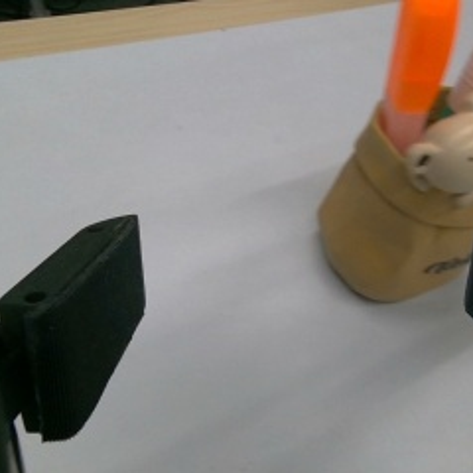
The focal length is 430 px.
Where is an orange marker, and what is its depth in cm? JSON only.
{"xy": [426, 26], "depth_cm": 13.3}
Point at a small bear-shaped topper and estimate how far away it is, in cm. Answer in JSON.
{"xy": [456, 156], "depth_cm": 13.6}
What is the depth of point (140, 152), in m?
0.257
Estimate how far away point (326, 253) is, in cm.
21.5
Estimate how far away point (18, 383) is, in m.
0.066
